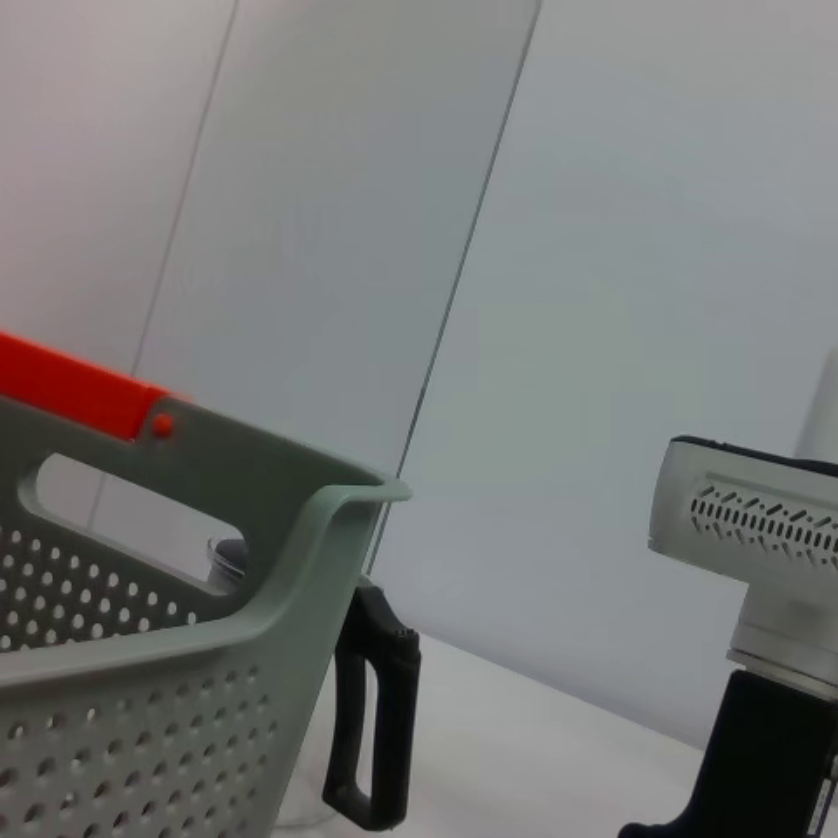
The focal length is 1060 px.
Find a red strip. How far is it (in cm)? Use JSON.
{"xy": [25, 374], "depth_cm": 42.8}
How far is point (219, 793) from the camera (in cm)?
29.2
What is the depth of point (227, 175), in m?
0.610
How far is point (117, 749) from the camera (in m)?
0.245
